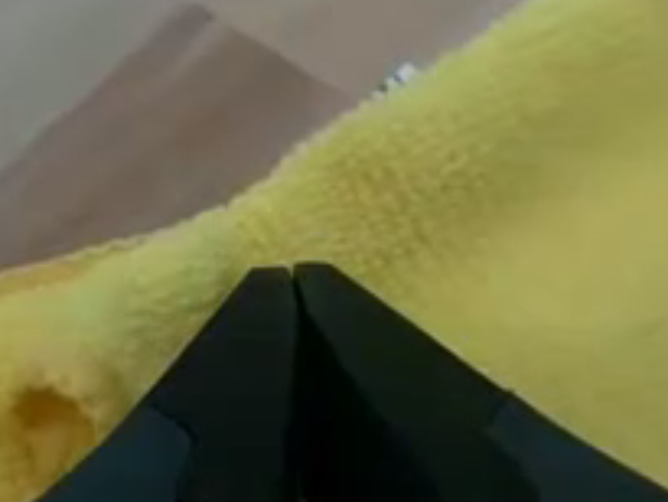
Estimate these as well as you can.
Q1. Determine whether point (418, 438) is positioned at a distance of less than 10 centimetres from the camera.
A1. yes

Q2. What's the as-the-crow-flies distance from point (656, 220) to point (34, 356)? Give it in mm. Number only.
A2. 76

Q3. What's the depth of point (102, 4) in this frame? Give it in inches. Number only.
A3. 5.7

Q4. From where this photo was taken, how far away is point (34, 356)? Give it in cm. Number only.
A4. 9.7

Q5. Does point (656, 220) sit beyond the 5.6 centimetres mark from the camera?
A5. yes

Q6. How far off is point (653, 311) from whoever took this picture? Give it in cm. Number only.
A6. 12.6

